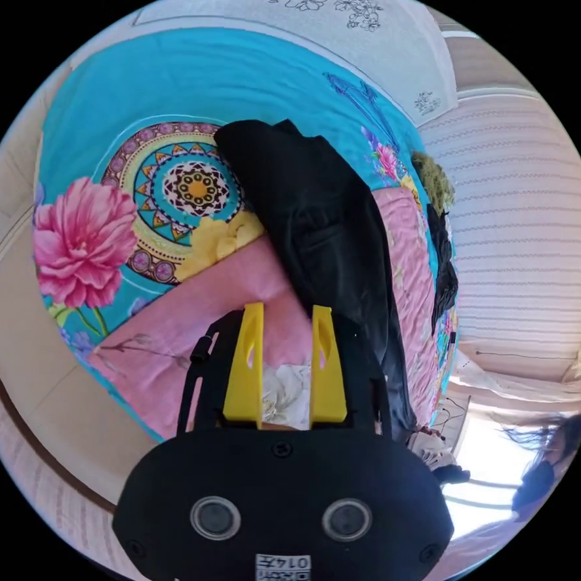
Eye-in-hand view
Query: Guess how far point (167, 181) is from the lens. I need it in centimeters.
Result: 14.2
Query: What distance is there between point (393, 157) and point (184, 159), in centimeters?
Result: 67.2
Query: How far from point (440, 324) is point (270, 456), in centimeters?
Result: 118.5
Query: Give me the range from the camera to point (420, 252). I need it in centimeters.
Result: 53.2
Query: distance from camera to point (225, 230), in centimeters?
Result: 17.5
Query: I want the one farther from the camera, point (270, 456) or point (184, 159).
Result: point (184, 159)
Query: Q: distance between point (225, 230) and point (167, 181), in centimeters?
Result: 8.1
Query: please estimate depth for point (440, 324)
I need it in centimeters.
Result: 83.7
